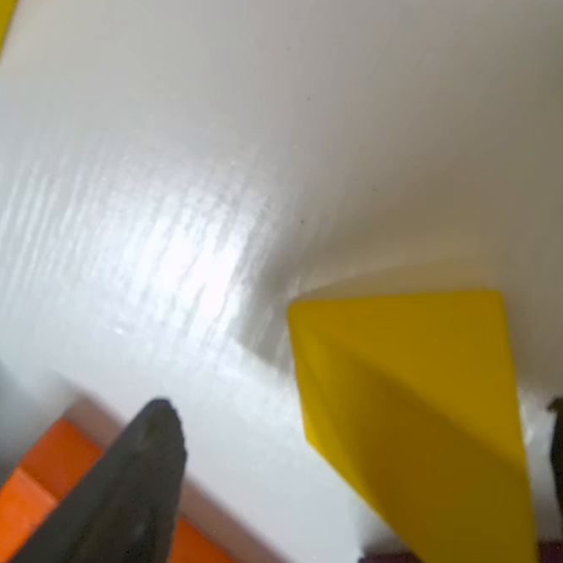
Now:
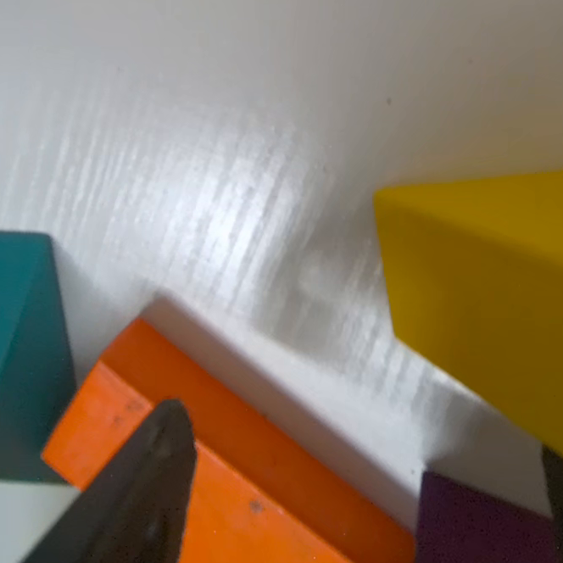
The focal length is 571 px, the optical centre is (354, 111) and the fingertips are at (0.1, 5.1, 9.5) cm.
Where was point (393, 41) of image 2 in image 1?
[306, 166]
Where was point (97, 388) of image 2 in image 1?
[15, 494]
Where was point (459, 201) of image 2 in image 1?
[361, 319]
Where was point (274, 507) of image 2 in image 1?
out of view
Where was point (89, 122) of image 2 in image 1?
[21, 228]
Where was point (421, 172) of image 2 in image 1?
[332, 284]
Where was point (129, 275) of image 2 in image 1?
[54, 376]
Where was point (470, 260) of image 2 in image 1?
[364, 381]
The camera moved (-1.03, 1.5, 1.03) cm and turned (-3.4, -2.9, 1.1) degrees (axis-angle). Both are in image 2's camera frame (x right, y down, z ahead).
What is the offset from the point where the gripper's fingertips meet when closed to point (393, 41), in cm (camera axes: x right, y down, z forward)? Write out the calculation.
In image 1: (306, 166)
Lens distortion: small, but non-square pixels can throw off triangulation
Estimated depth ≈ 9.9 cm
Right of the camera = (x - centre x) * depth / focal length = (393 - 354) * 9.9 / 571 = 0.7 cm
Down from the camera = (y - centre y) * depth / focal length = (41 - 111) * 9.9 / 571 = -1.2 cm
From the fingertips = (right, down, depth) - fingertips = (0.7, -1.2, 9.9) - (0.1, 5.1, 9.5) = (0.6, -6.3, 0.4) cm
Between the fingers? no
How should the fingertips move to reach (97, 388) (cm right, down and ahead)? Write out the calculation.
In image 1: (15, 494)
Lens distortion: small, but non-square pixels can throw off triangulation
Estimated depth ≈ 10.8 cm
Right of the camera ≈ -4.9 cm
Down from the camera ≈ 4.9 cm
From the fingertips = (right, down, depth) - fingertips = (-4.9, 4.9, 10.8) - (0.1, 5.1, 9.5) = (-5.0, -0.2, 1.3) cm
Between the fingers? maybe
